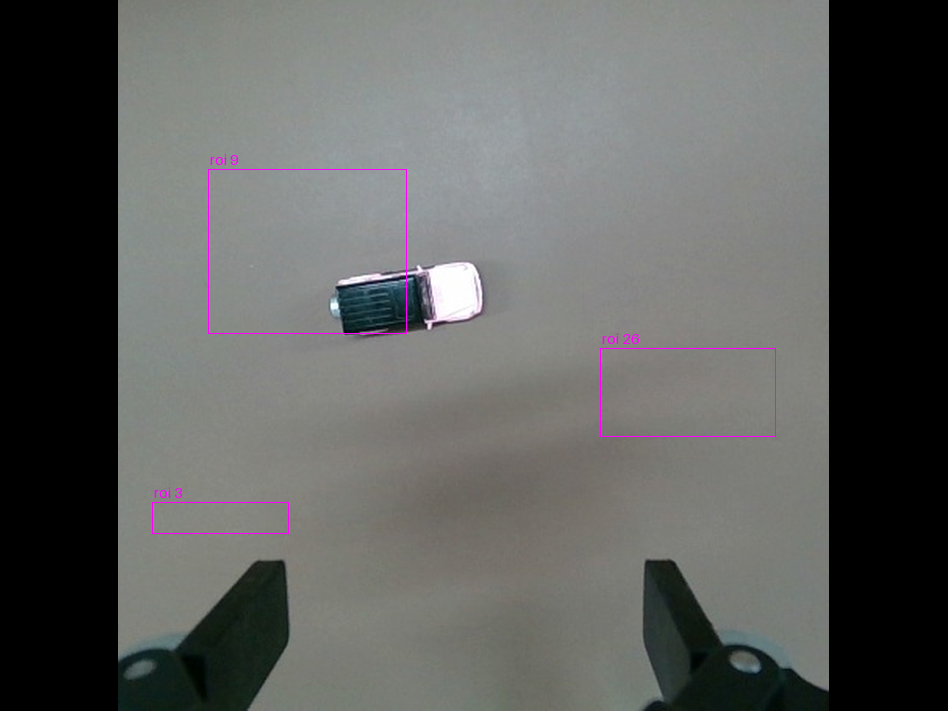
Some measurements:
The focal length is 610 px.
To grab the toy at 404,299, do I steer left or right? Left
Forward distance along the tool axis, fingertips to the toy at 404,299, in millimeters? 364 mm
